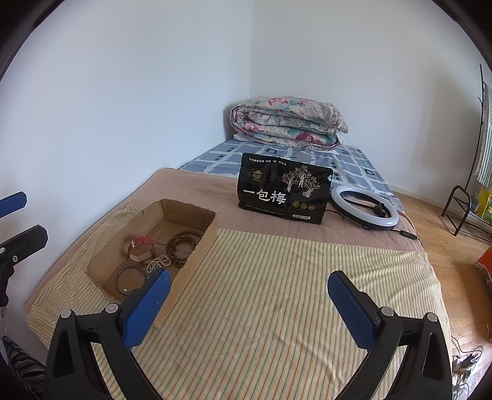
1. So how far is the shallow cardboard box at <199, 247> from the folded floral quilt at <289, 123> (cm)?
Roughly 102.0 centimeters
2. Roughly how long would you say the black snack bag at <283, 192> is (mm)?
Roughly 238 millimeters
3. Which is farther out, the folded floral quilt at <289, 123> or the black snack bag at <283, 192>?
The folded floral quilt
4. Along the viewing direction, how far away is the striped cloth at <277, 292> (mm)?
Roughly 311 millimeters
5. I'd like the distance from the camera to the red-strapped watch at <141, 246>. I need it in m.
Roughly 0.324 meters
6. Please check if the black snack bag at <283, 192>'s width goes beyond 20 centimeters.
No
